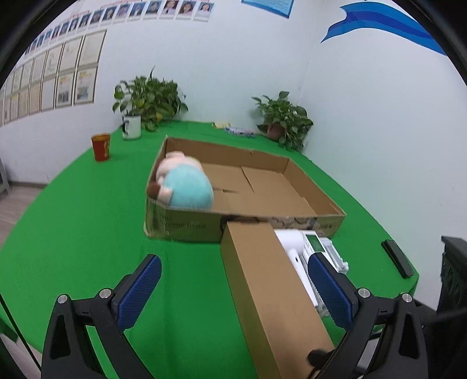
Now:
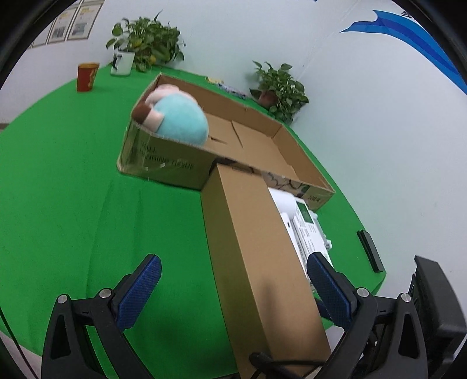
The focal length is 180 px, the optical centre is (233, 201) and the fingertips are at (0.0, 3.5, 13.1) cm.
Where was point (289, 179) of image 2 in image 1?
[294, 217]
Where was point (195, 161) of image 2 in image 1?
[207, 221]
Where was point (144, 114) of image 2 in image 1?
[156, 192]
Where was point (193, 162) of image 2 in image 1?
[205, 222]
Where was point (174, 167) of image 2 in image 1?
[190, 228]
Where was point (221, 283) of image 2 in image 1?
[242, 318]
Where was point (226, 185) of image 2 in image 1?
[235, 240]
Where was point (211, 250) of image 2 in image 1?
[233, 292]
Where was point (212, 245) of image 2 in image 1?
[233, 288]
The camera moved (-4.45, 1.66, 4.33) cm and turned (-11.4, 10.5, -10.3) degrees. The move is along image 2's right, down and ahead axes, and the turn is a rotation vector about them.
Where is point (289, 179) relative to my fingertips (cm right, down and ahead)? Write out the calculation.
In image 1: (294, 217)
Lens distortion: small
With the camera's turn undone = (294, 217) rotated by (11.4, -10.5, 10.3) degrees = (258, 189)
Parallax in x = 258 − 289 = -31 px
Pixels from centre = 258 − 233 = 25 px
Depth = (focal length × move right − pixels from centre × move ahead) / parallax = (180 × (-4.45) − 25 × 4.33) / (-31) = (-801 − 108.25) / (-31) = -909.25 / (-31) = 29.3 cm
Right of the camera ≈ 9.6 cm
Down from the camera ≈ -3.8 cm
From the fingertips = (right, down, depth) − fingertips = (9.6, -3.8, 29.3) − (0.0, 3.5, 13.1) = (9.6, -7.3, 16.2) cm
If I closed now, would that point be between the fingertips? no
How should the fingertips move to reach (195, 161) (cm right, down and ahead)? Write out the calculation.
In image 1: (207, 221)
Lens distortion: small
With the camera's turn undone = (207, 221) rotated by (11.4, -10.5, 10.3) degrees = (172, 177)
Parallax in x = 172 − 195 = -23 px
Pixels from centre = 172 − 233 = -61 px
Depth = (focal length × move right − pixels from centre × move ahead) / parallax = (180 × (-4.45) − (-61) × 4.33) / (-23) = (-801 − (-264.13)) / (-23) = -536.87 / (-23) = 23.3 cm
Right of the camera ≈ -5.0 cm
Down from the camera ≈ -5.4 cm
From the fingertips = (right, down, depth) − fingertips = (-5.0, -5.4, 23.3) − (0.0, 3.5, 13.1) = (-5.0, -8.9, 10.2) cm
If I closed now, would that point be between the fingertips? no
